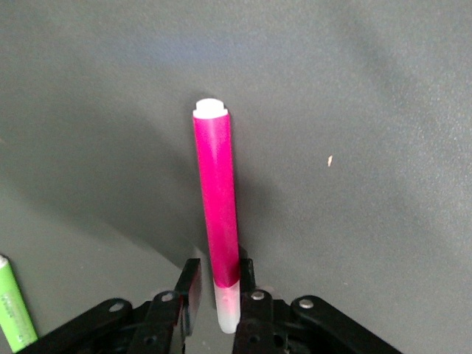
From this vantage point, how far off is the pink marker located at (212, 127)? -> 11 centimeters.
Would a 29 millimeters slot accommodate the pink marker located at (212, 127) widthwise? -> Yep.
